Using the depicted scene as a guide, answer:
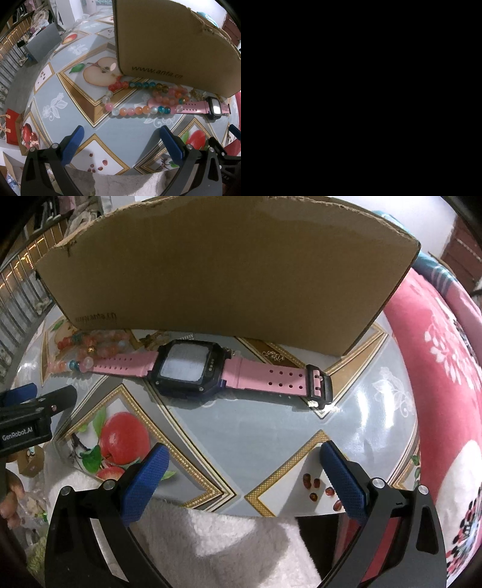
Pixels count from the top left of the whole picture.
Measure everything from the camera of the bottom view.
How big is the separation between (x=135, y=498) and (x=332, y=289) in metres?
0.159

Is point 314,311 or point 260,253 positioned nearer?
point 260,253

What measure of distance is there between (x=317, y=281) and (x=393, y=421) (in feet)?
0.498

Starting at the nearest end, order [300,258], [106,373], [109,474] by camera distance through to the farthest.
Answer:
[300,258] → [109,474] → [106,373]

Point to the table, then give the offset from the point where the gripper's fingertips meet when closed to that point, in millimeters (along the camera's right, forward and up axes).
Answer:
(256,425), offset (7, 9, 13)

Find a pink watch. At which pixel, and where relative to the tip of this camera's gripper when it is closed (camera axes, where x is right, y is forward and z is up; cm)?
(193, 370), offset (-3.8, -0.3, 5.4)

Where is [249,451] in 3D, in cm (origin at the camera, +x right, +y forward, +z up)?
(0.2, 13.1, -4.1)

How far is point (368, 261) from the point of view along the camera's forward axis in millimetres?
66

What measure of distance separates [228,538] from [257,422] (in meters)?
0.091

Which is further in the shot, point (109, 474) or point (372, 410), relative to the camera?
point (372, 410)

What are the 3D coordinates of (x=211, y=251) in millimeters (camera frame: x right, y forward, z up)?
(-21, 85, 85)

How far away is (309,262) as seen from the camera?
8.2cm

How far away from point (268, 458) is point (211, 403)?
0.060 meters

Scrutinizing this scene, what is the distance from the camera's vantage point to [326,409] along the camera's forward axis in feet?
0.479

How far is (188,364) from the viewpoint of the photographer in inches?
5.04

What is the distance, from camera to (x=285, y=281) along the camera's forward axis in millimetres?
100

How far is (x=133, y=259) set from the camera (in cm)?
8.6

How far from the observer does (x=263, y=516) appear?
0.110 meters

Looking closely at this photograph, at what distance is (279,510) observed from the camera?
11.2 cm

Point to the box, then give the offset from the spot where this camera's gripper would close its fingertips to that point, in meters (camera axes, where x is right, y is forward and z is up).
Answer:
(229,271), offset (-0.012, -0.029, 0.115)
